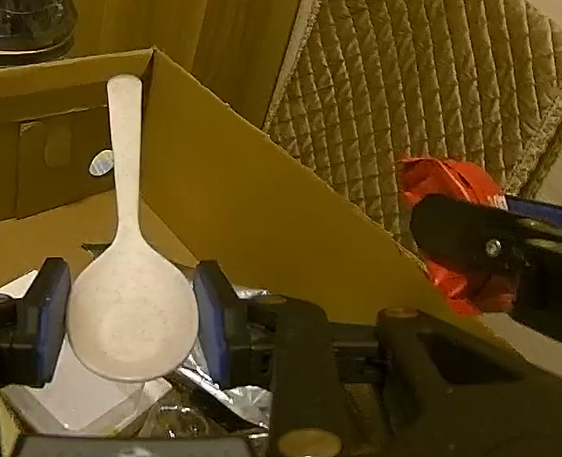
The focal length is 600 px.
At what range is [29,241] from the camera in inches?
16.31

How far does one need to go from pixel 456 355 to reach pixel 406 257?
22.6cm

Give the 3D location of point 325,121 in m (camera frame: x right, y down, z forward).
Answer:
(0.069, -0.158, 0.898)

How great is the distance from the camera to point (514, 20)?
0.67m

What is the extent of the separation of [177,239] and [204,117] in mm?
111

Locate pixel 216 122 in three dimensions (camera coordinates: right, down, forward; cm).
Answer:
(-4.2, -7.0, 39.7)

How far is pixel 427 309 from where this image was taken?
0.32 metres

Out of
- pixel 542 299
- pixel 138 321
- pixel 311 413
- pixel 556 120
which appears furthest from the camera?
pixel 556 120

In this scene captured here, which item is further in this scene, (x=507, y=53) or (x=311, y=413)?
(x=507, y=53)

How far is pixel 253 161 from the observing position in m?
0.38

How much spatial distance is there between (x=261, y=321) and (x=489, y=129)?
2.187 ft

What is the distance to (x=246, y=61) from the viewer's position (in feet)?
3.24

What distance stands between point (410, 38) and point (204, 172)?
0.47 metres

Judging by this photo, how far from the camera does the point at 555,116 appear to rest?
646 mm

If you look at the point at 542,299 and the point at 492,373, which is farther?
the point at 542,299

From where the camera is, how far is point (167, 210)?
0.47 m

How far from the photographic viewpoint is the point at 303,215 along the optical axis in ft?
1.20
